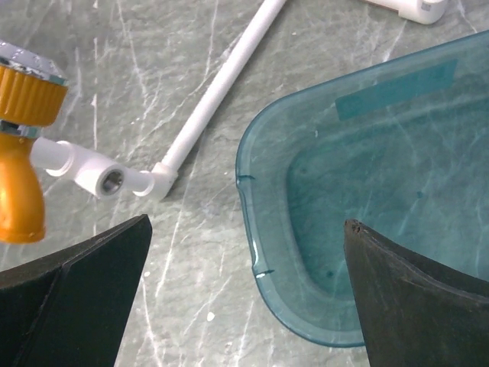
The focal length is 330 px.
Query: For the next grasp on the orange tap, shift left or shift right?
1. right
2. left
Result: 2. left
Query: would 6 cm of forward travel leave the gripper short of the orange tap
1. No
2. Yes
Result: 1. No
